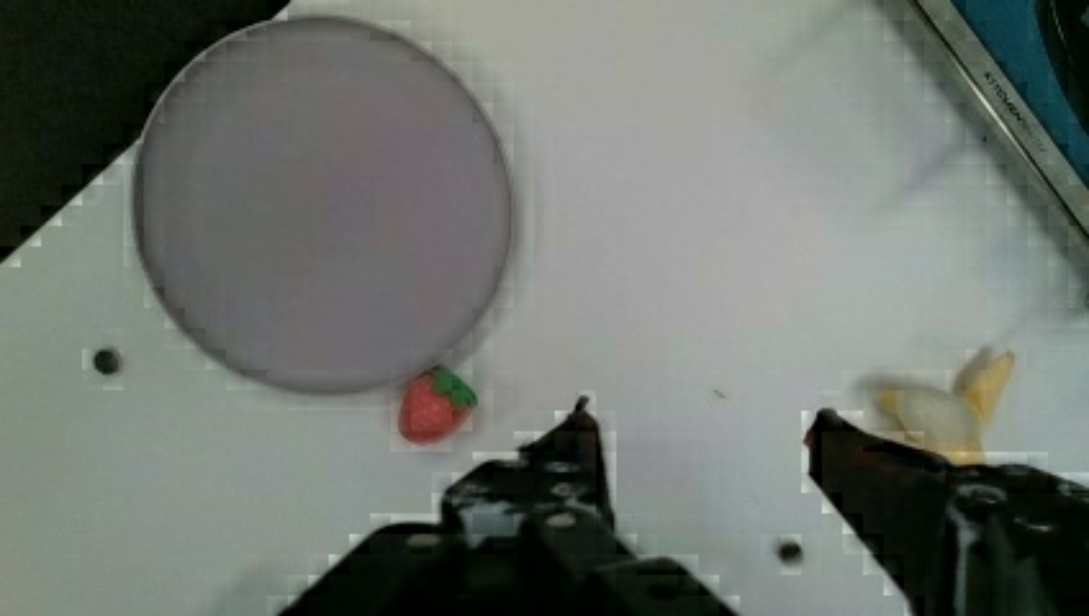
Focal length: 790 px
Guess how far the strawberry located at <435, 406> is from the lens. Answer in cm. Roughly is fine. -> About 52 cm
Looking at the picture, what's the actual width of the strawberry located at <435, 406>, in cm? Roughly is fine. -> About 5 cm
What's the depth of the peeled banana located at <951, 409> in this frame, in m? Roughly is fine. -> About 0.52 m
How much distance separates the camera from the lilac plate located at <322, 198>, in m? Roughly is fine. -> About 0.50 m
